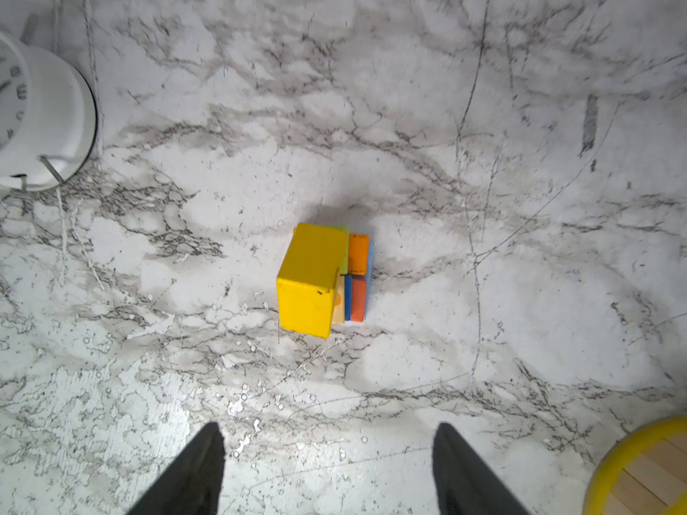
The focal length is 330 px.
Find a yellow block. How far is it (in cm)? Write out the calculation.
Location: (308, 274)
Edge pixels: (279, 272), (336, 284)
Size in pixels = sqrt((336 - 279)**2 + (284 - 272)**2) = 58 px
Actual size ~ 2.9 cm
Depth = focal length * actual size / size in pixels = 330 * 2.9 / 58 = 16.5 cm
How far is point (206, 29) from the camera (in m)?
0.287
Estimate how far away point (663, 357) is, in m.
0.258
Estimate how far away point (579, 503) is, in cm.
26.4
